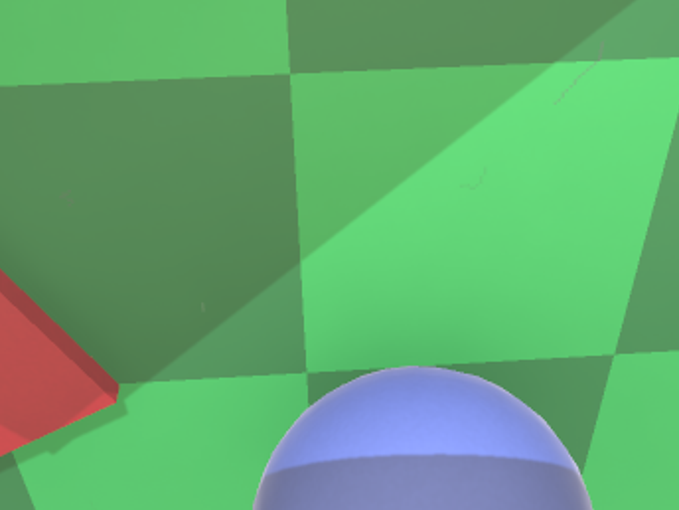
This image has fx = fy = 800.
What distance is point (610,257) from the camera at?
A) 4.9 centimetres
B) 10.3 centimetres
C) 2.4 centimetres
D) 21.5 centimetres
B
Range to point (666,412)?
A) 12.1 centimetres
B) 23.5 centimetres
A
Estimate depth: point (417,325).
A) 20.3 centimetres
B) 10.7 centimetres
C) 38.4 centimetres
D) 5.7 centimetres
B
